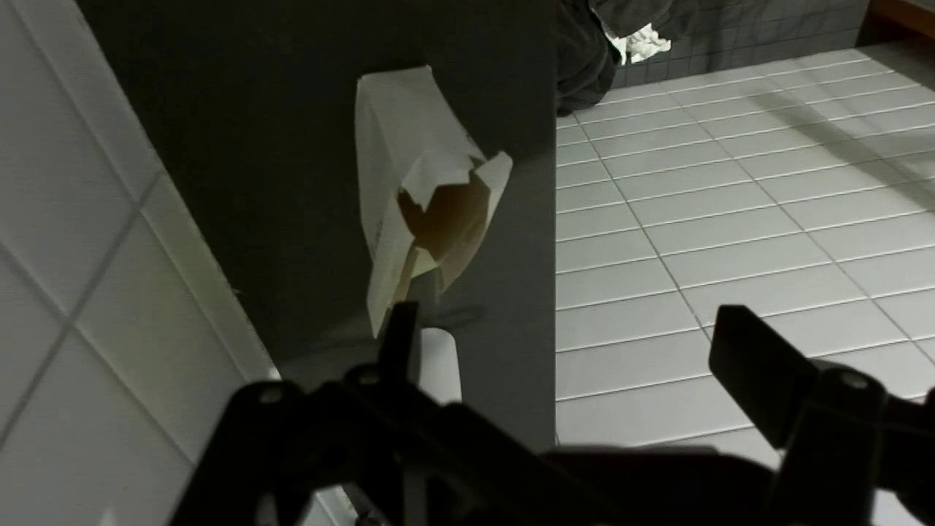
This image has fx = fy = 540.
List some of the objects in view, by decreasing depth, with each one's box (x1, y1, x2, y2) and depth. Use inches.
- crumpled white paper: [605, 23, 671, 64]; 45.9 in
- black cloth: [556, 0, 698, 116]; 45.1 in
- torn paper bag: [355, 66, 512, 336]; 7.0 in

